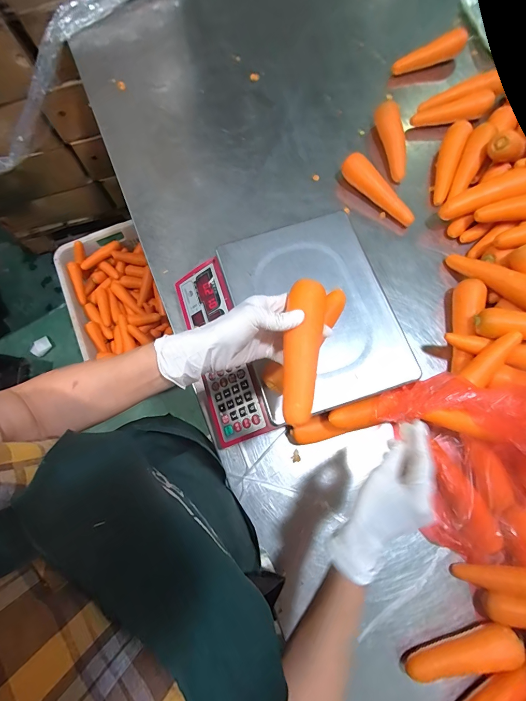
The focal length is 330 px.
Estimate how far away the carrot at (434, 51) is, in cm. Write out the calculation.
Endpoints: (392, 75), (468, 34)
True size ≈ 20.0 cm
Size in the image = √((468 − 392)² + (75 − 34)²) = 86 px
Distance = focal length × true size ÷ size in the image = 330 × 20.0 ÷ 86 = 76.7 cm
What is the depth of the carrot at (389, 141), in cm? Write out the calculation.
Endpoints: (383, 102), (401, 182)
True size ≈ 17.2 cm
Size in the image = √((401 − 383)² + (182 − 102)²) = 82 px
Distance = focal length × true size ÷ size in the image = 330 × 17.2 ÷ 82 = 69.2 cm
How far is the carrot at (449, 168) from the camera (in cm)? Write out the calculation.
Endpoints: (465, 119), (434, 205)
True size ≈ 18.5 cm
Size in the image = √((465 − 434)² + (205 − 119)²) = 91 px
Distance = focal length × true size ÷ size in the image = 330 × 18.5 ÷ 91 = 67.1 cm
